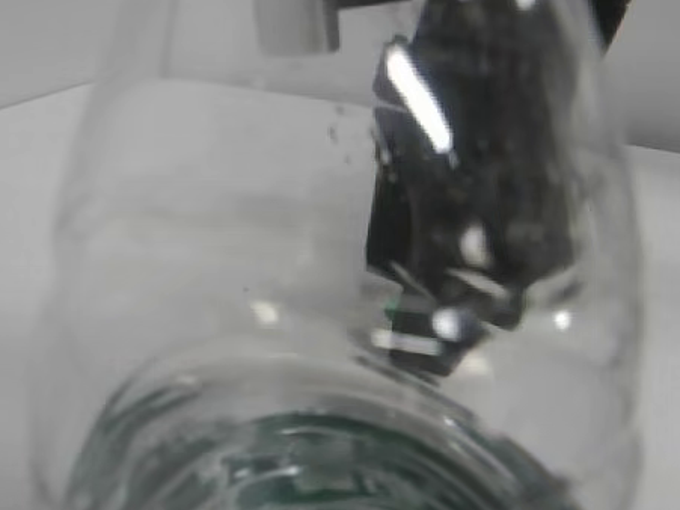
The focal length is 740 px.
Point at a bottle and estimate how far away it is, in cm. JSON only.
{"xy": [451, 361], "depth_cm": 29.6}
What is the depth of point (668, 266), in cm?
39.6
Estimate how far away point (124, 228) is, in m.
0.379
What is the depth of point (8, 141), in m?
0.477
